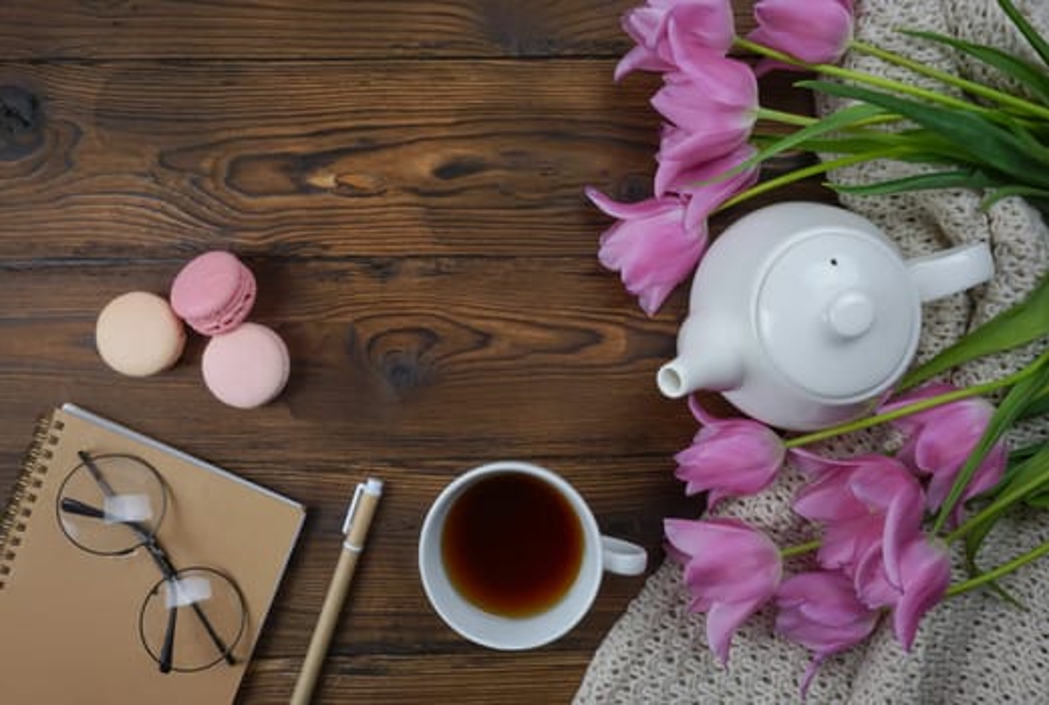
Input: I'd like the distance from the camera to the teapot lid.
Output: About 66.4 centimetres
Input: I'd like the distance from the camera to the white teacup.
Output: About 79.3 centimetres
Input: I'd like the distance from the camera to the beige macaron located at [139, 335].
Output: About 79.1 centimetres
